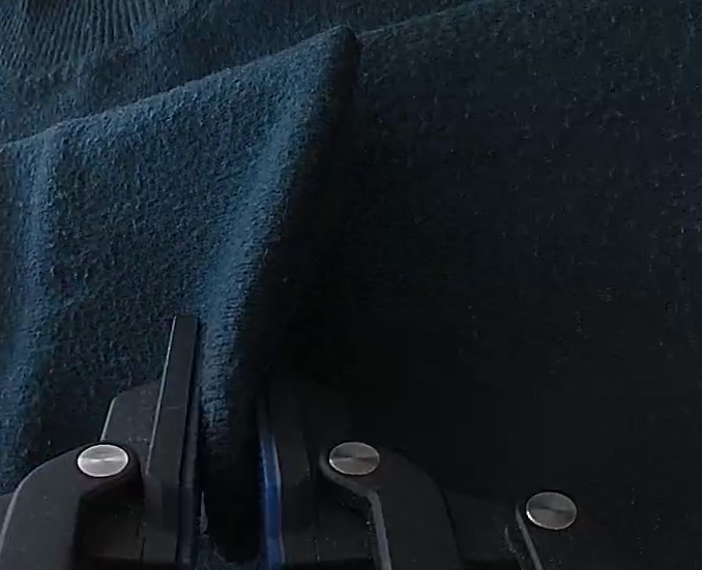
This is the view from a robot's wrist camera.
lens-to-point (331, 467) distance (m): 0.084
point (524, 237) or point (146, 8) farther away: point (146, 8)
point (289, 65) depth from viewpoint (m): 0.141
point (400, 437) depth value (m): 0.139
